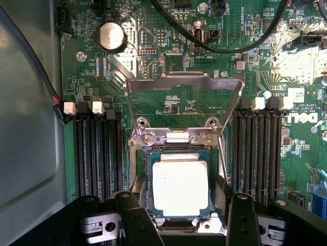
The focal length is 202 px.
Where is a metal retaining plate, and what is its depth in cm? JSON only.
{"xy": [183, 80], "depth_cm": 9.7}
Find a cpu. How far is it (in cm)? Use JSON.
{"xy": [180, 186], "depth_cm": 14.5}
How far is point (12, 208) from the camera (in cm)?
11.0
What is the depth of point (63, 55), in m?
0.157
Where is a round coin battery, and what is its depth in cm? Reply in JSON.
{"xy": [111, 37], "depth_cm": 15.1}
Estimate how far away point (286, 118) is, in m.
0.160
